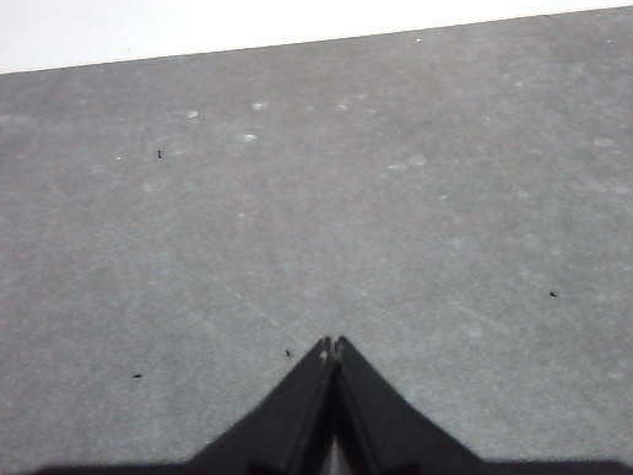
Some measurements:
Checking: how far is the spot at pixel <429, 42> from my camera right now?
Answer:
~692 millimetres
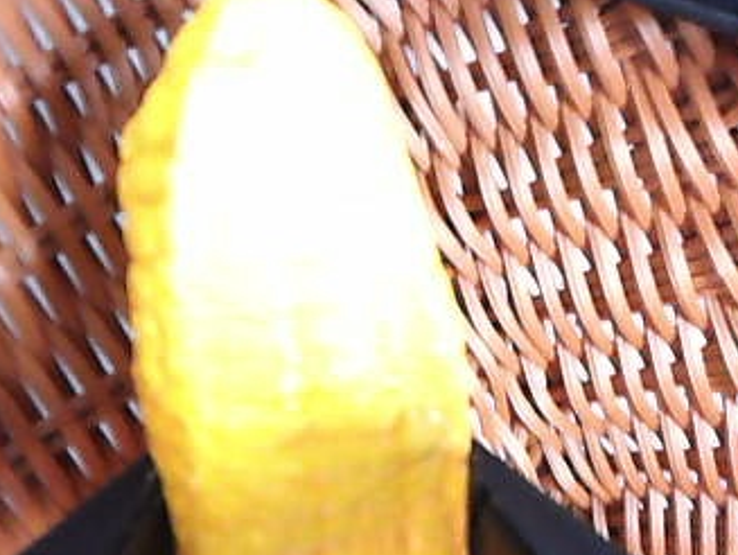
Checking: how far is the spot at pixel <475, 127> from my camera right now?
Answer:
~177 millimetres
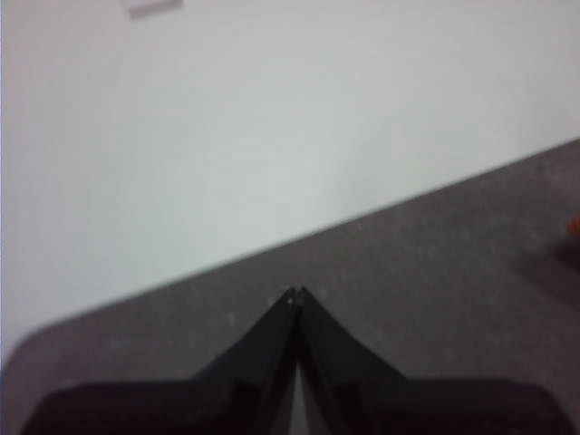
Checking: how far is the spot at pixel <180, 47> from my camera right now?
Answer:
~646 millimetres
